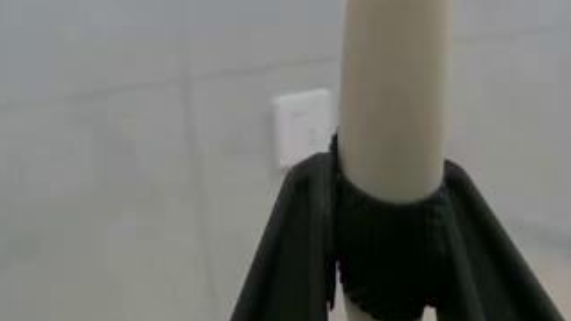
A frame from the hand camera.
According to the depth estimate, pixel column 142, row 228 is 56.1 centimetres from the camera.
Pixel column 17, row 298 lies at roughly 51.1 centimetres from the camera.
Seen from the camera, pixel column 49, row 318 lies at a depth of 53.1 centimetres.
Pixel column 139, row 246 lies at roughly 56.2 centimetres from the camera.
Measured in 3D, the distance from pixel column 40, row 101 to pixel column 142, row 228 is 14.8 centimetres.
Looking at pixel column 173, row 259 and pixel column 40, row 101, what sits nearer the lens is pixel column 40, row 101.
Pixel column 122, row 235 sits 55.0 centimetres from the camera.
